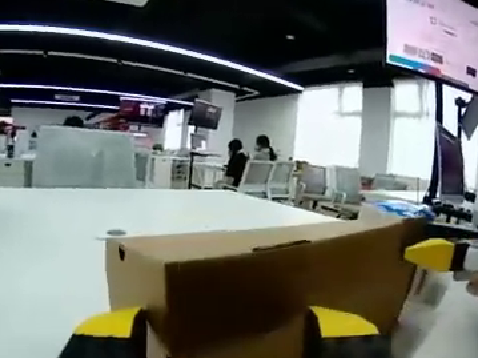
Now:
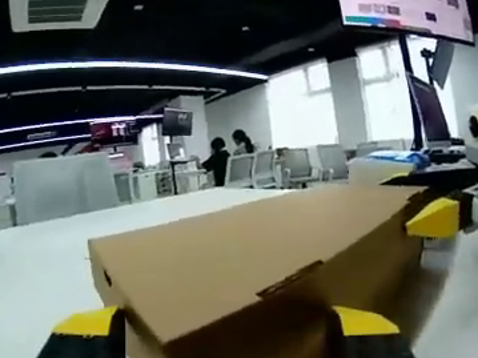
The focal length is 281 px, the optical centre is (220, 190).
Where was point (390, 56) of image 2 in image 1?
[426, 94]
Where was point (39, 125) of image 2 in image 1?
[68, 88]
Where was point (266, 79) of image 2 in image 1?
[301, 90]
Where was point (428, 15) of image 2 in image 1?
[469, 69]
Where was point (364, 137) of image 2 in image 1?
[383, 168]
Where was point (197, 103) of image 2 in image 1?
[228, 99]
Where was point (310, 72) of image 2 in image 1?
[345, 93]
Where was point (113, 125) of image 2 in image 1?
[142, 105]
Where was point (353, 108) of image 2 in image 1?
[379, 137]
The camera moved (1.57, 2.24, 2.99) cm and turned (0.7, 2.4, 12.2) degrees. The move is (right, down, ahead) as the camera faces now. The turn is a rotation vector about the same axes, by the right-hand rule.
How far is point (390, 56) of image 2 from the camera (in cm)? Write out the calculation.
In image 1: (426, 94)
Lens distortion: too large to triangulate
Depth by eye ≈ 387.7 cm
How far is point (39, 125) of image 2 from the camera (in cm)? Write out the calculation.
In image 1: (68, 88)
Lens distortion: too large to triangulate
Depth by eye ≈ 511.7 cm
